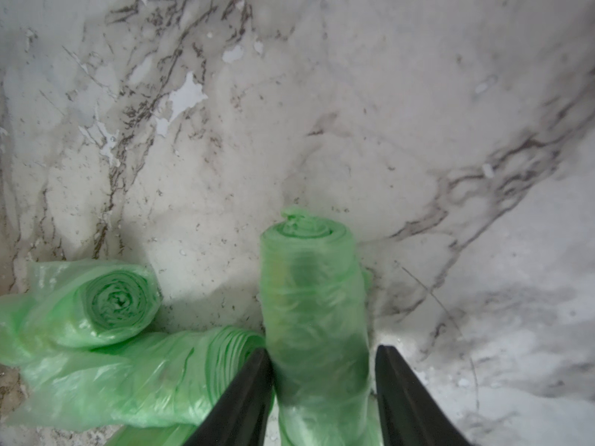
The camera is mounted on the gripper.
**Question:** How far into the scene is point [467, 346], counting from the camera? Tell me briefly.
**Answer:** Maybe 9.4 centimetres.

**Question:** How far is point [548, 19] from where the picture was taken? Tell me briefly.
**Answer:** About 6.6 centimetres from the camera.

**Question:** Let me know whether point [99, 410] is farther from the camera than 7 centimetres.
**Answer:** Yes

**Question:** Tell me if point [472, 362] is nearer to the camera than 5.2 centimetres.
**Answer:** No

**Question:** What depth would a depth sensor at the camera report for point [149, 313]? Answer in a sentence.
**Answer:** That's 14.4 centimetres.

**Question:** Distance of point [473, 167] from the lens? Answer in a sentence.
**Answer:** I'd estimate 8.1 centimetres.

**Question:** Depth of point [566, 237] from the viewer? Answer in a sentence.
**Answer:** Its depth is about 7.5 centimetres.

